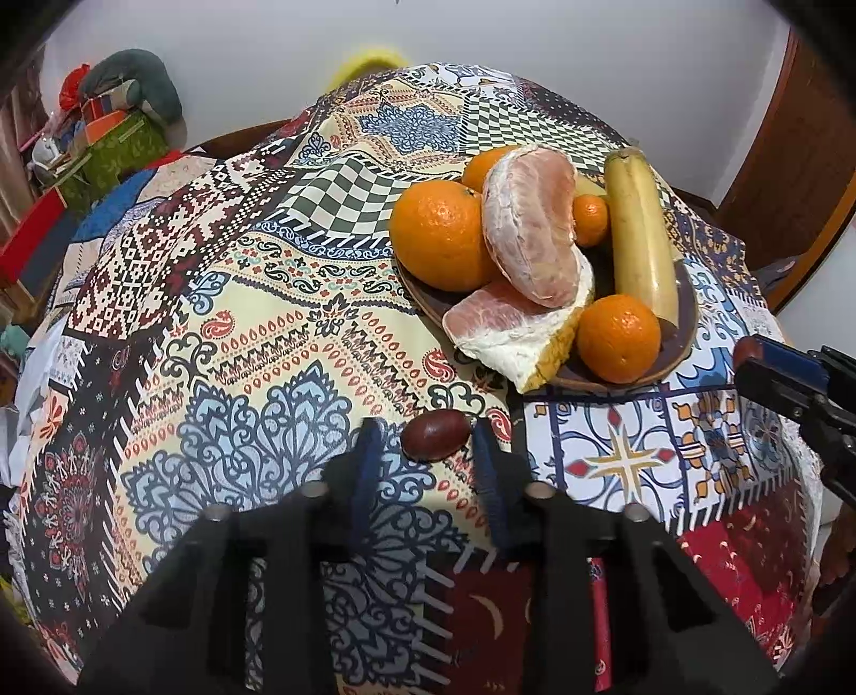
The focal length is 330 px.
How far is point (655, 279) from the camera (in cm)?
12.7
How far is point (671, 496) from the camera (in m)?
0.109
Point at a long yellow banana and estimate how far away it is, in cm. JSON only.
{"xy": [643, 261], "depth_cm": 13.1}
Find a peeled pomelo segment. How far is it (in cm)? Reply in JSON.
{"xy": [527, 201], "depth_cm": 12.0}
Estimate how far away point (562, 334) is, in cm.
12.9
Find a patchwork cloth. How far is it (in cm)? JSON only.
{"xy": [236, 334], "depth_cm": 13.7}
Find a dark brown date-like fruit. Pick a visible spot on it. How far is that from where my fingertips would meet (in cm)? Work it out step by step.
Where the fingertips would meet: at (428, 430), depth ≈ 13.1 cm
Dark brown date-like fruit: at (432, 435), depth ≈ 11.8 cm
Forward = object depth - fingertip depth = 11.8 - 13.1 = -1.3 cm
Right of the fingertips ≈ 0.1 cm
Down from the fingertips ≈ -0.1 cm
Straight-line distance = sqrt(forward^2 + right^2 + down^2) = sqrt((-1.3)^2 + 0.1^2 + (-0.1)^2) = 1.3 cm
